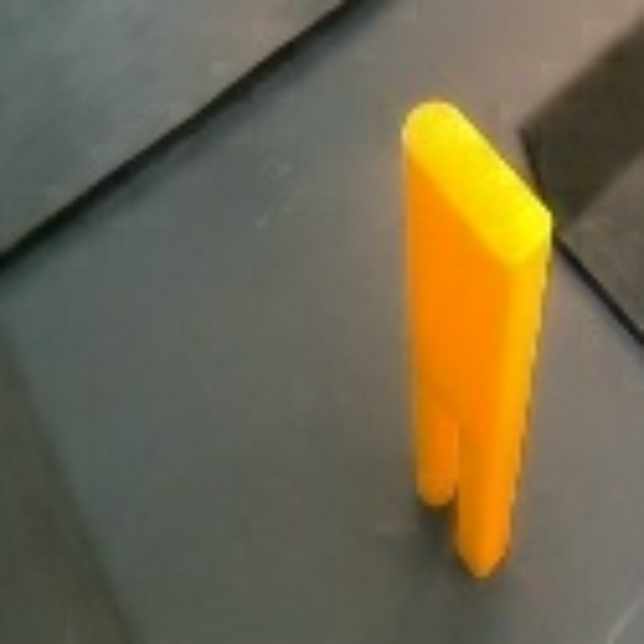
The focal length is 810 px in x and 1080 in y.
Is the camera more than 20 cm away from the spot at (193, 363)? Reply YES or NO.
YES
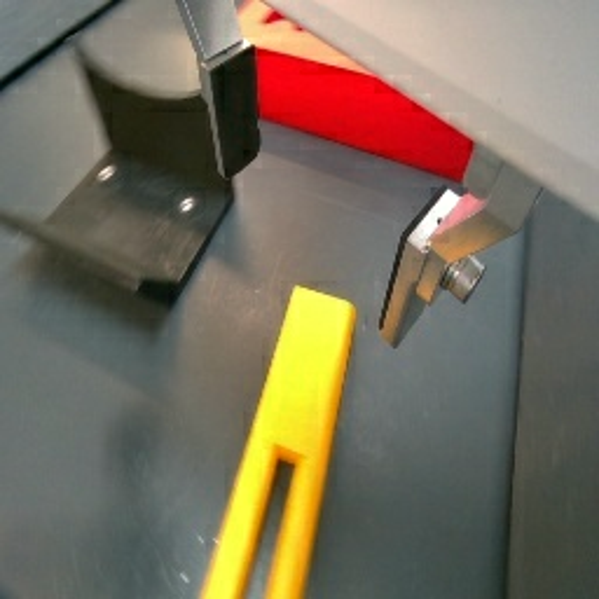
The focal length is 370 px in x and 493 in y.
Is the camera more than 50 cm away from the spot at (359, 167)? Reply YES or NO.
NO
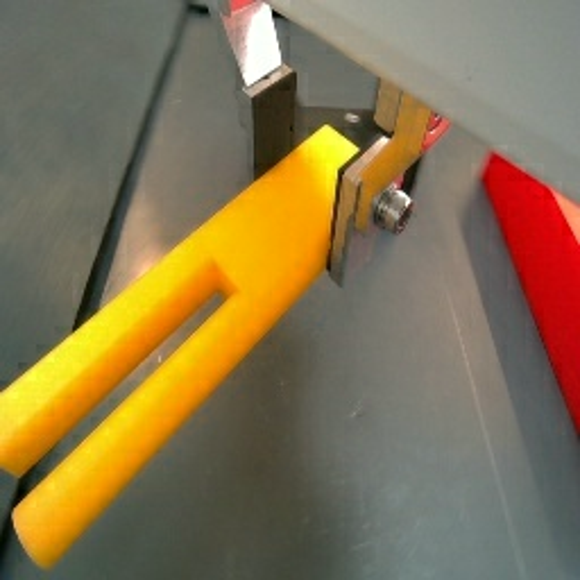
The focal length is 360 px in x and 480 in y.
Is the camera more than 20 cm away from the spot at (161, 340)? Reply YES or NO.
NO
